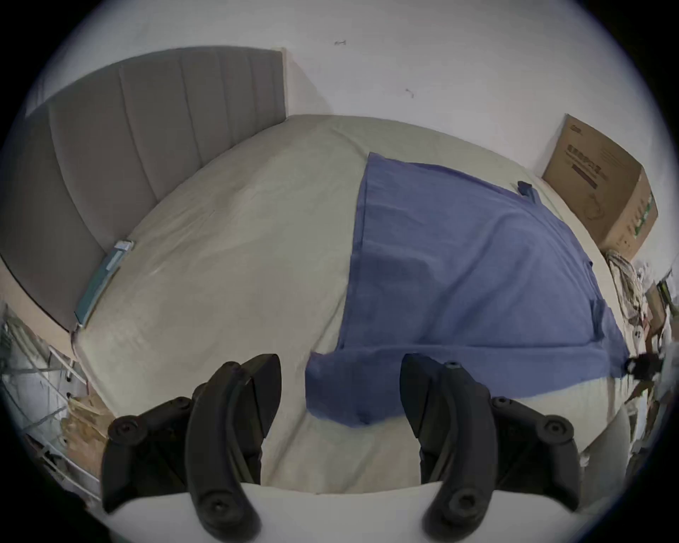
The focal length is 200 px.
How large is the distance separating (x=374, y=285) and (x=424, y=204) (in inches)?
7.06

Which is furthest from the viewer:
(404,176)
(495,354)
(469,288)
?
(404,176)

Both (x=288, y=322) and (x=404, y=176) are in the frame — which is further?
(x=404, y=176)

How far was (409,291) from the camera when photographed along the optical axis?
18.7 cm

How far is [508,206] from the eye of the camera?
330 mm

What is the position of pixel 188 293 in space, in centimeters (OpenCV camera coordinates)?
(-16.0, 2.3, 17.4)

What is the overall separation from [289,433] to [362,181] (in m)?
0.34

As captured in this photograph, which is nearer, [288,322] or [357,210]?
[288,322]

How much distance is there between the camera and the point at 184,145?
1.017 feet

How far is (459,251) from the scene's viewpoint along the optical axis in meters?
0.23

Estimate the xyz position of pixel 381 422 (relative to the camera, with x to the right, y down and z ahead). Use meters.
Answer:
(0.030, 0.109, 0.117)

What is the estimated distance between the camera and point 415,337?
158 millimetres

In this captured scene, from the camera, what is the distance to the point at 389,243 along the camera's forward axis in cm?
22.5

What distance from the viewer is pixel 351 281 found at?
0.627ft

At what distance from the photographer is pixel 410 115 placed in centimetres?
73.0

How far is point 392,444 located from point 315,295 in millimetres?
140

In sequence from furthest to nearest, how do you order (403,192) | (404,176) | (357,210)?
1. (404,176)
2. (403,192)
3. (357,210)

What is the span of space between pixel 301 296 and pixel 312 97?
103.2 centimetres

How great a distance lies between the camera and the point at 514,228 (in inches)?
10.91

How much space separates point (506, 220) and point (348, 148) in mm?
380

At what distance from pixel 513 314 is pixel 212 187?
508 millimetres

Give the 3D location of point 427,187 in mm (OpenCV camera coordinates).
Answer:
(158, -154, 321)
